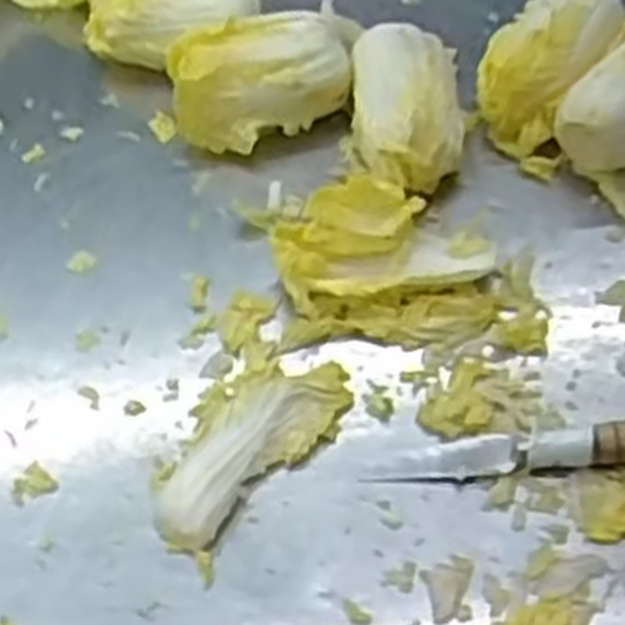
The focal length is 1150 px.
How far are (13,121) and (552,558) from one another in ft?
1.876

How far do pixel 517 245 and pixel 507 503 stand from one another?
211 millimetres

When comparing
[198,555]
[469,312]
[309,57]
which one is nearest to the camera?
[198,555]

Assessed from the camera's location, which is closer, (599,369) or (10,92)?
(599,369)

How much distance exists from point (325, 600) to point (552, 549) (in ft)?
0.482

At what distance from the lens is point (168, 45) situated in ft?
3.148

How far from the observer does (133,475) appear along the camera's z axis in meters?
0.772

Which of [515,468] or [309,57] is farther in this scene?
[309,57]

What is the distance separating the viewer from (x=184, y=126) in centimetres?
91.7

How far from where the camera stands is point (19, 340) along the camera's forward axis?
2.786ft

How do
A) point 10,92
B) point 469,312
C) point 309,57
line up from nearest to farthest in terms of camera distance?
point 469,312, point 309,57, point 10,92

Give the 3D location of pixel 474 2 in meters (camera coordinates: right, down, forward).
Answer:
(0.139, -0.265, 1.005)

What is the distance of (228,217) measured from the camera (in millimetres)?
900

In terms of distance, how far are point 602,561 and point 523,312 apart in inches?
7.55

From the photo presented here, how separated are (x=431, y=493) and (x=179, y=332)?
224 mm

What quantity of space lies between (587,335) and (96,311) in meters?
0.357

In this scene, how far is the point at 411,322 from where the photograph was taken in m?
0.818

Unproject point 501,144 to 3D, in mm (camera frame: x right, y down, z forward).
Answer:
(149, -131, 911)

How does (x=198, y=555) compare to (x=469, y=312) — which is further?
(x=469, y=312)

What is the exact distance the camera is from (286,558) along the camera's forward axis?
2.398 ft

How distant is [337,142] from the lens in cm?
92.9

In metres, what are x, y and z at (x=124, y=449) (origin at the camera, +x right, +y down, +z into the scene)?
(-0.130, 0.095, 0.791)

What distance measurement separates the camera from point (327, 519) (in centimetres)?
74.4
